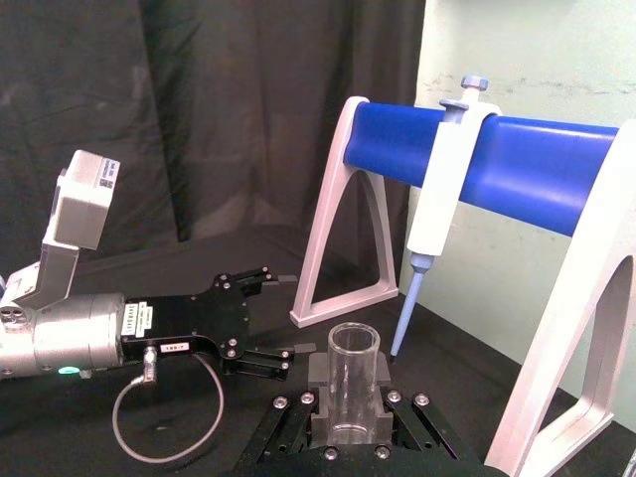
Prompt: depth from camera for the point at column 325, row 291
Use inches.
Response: 23.1 inches or so.

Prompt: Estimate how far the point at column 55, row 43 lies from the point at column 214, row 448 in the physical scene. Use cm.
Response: Straight line: 56.1 centimeters.

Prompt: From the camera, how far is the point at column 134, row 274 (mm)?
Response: About 632 millimeters from the camera.

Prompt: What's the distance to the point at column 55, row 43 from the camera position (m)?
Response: That's 0.532 meters.

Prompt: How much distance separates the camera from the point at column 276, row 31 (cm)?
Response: 67.6 centimeters from the camera.

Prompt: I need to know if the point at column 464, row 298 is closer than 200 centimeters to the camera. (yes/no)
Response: Yes

